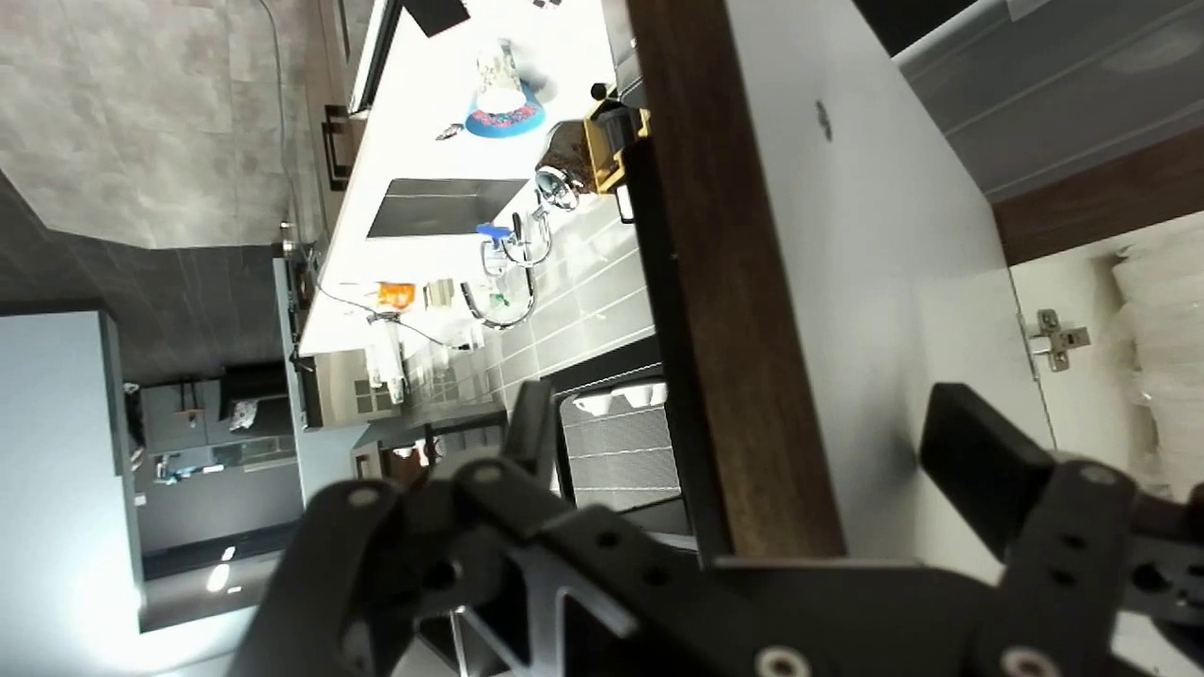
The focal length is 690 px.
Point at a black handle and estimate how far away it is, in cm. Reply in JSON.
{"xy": [332, 125], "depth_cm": 209.0}
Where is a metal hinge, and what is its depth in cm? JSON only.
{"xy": [1055, 339], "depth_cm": 59.6}
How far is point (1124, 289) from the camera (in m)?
0.637
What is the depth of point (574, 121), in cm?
164.9
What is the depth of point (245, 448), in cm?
672.2
